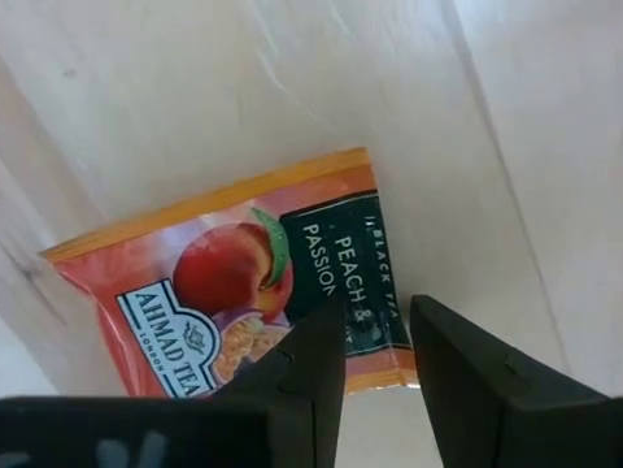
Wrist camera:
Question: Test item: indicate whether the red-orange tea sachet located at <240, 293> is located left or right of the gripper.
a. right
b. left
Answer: b

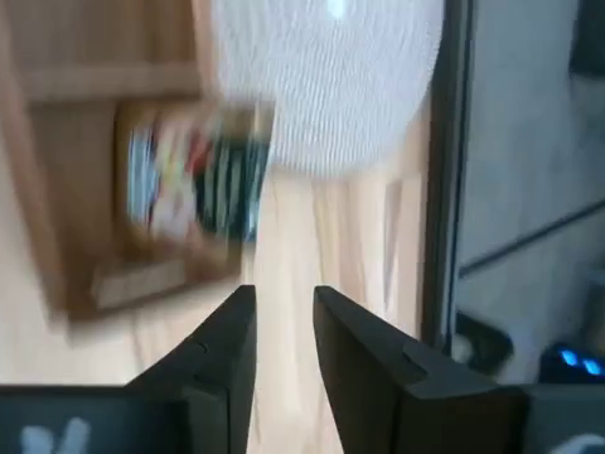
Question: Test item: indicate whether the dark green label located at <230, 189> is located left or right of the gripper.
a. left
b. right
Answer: a

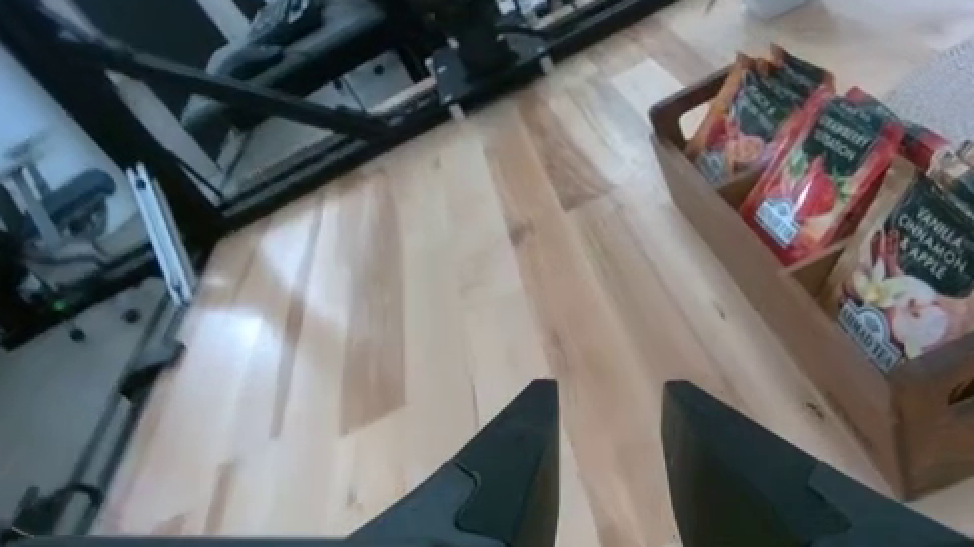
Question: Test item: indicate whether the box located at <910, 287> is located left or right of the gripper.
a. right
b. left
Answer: a

